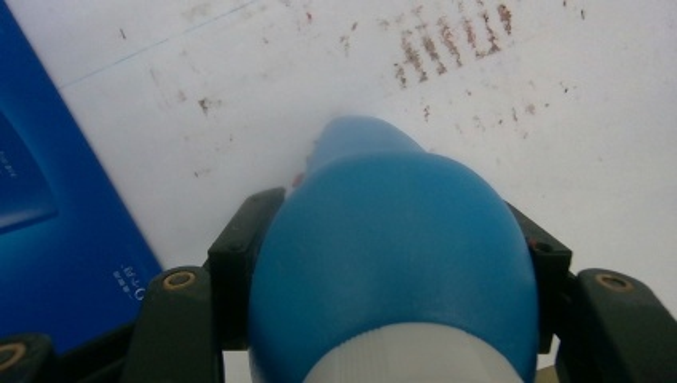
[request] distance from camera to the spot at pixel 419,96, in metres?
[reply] 0.211 m
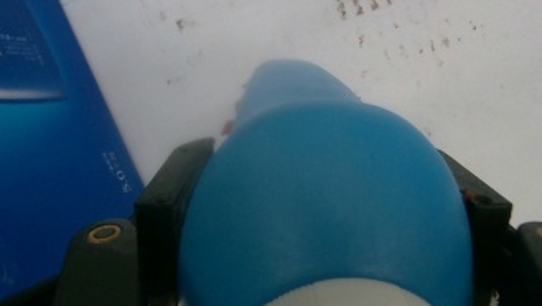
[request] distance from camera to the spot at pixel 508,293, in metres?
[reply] 0.071 m
